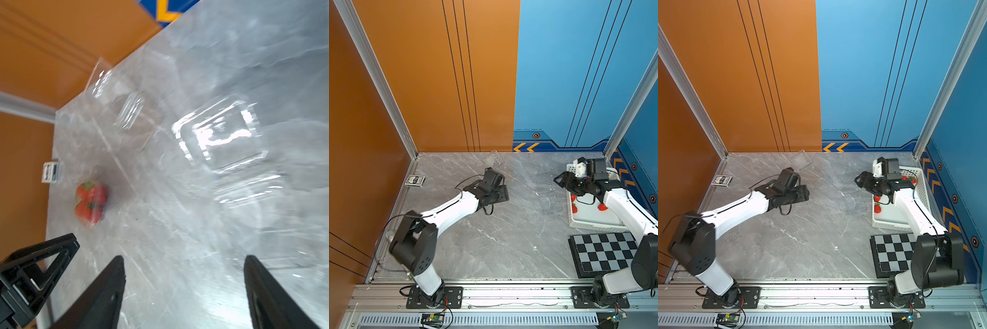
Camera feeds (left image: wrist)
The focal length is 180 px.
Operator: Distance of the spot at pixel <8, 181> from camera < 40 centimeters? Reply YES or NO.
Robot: NO
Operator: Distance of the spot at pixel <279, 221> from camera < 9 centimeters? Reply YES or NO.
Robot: NO
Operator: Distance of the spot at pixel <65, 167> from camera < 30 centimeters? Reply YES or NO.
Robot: NO
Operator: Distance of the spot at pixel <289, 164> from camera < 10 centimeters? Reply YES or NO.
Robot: NO
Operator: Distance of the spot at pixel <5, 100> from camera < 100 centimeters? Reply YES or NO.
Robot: YES
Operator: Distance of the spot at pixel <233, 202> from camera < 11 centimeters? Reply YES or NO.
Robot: NO
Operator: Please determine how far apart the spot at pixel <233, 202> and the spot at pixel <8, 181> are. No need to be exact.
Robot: 77 centimeters
